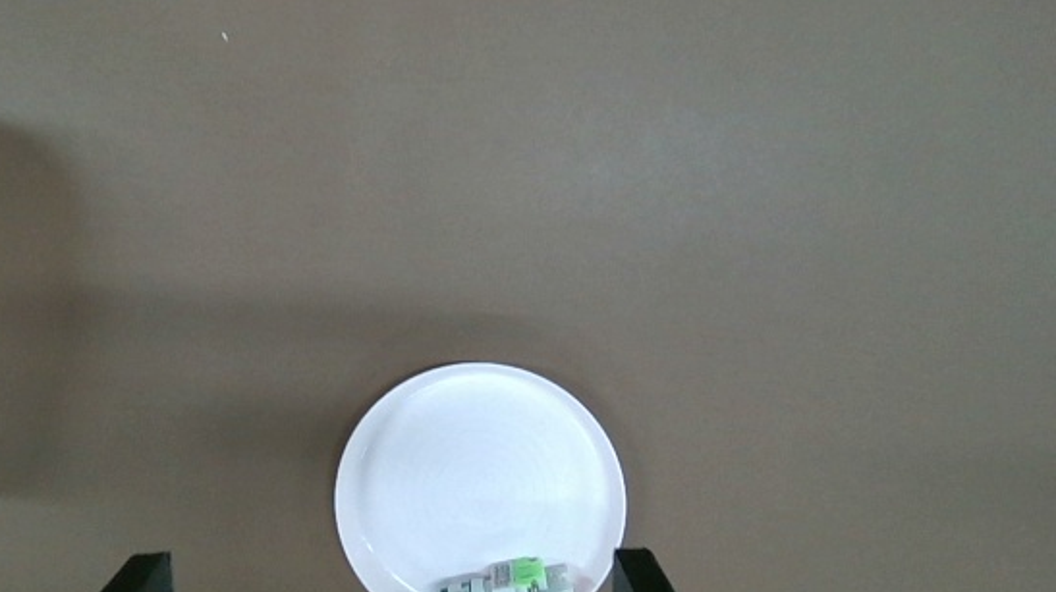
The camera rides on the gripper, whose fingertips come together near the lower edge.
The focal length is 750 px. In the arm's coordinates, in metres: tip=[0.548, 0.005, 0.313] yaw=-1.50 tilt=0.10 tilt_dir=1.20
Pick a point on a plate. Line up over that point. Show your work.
Plate: at (479, 465)
Where the gripper would land: (466, 350)
Error right in the picture ~ 0.009 m
Error up in the picture ~ -0.075 m
Picture right, in the arm's axes = (cos(yaw), sin(yaw)) = (cos(-1.50), sin(-1.50)) = (0.071, -0.997)
Picture up, in the arm's axes = (-sin(yaw), cos(yaw)) = (0.997, 0.071)
Move = error right * picture right + error up * picture up = 0.009 * (0.071, -0.997) + (-0.075) * (0.997, 0.071) = (-0.074, -0.014) m
Target = tip + move = (0.548, 0.005) + (-0.074, -0.014) = (0.474, -0.009) m
Distance to move = sqrt((-0.074)**2 + (-0.014)**2) = 0.075 m
Lined up before the move (within 0.02 m)? 0.075 >= 0.02, so no
